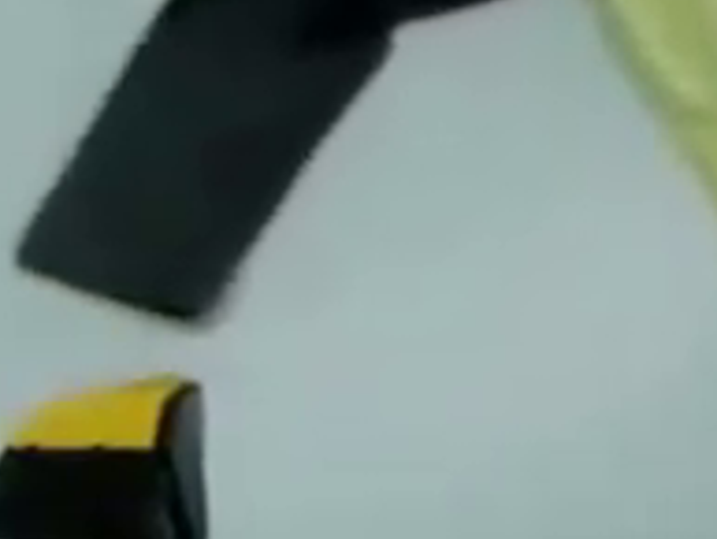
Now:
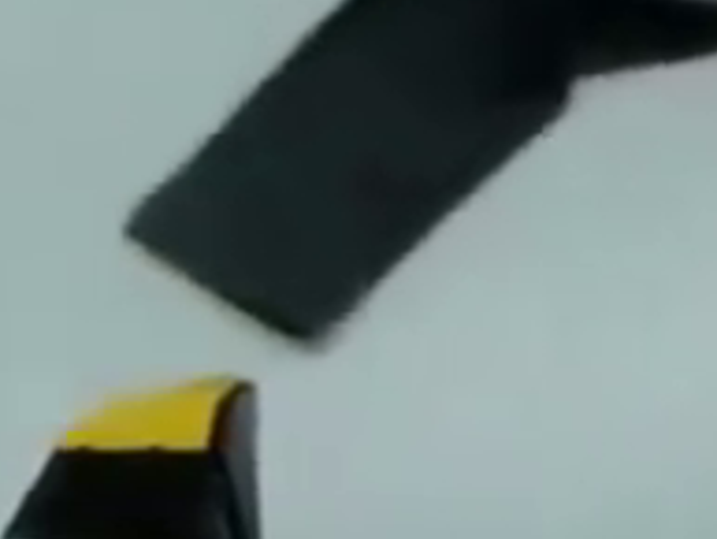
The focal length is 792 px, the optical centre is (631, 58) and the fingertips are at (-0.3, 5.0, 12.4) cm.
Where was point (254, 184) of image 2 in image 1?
[122, 182]
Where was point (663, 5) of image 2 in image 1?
out of view
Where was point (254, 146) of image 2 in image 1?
[117, 145]
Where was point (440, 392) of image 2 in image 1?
[300, 355]
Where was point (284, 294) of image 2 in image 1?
[168, 283]
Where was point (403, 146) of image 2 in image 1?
[245, 126]
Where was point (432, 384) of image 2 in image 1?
[293, 349]
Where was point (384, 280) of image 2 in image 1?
[249, 253]
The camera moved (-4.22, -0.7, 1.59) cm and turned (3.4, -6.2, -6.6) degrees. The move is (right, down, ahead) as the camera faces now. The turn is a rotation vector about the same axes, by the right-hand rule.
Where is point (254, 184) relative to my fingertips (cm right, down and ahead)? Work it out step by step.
Match in image 1: (122, 182)
Lens distortion: too large to triangulate
Depth ≈ 24.8 cm
Right of the camera ≈ -13.0 cm
Down from the camera ≈ 4.3 cm
From the fingertips = (right, down, depth) − fingertips = (-13.0, 4.3, 24.8) − (-0.3, 5.0, 12.4) = (-12.7, -0.7, 12.4) cm
Between the fingers? no
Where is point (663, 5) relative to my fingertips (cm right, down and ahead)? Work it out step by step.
Match in image 1: out of view, so can't triangulate
Depth ≈ 32.9 cm
Right of the camera = (x − centre x) × depth ÷ focal length = (663 − 631) × 32.9 ÷ 792 = 1.3 cm
Down from the camera = (y − centre y) × depth ÷ focal length = (5 − 58) × 32.9 ÷ 792 = -2.2 cm
From the fingertips = (right, down, depth) − fingertips = (1.3, -2.2, 32.9) − (-0.3, 5.0, 12.4) = (1.6, -7.2, 20.5) cm
Between the fingers? no
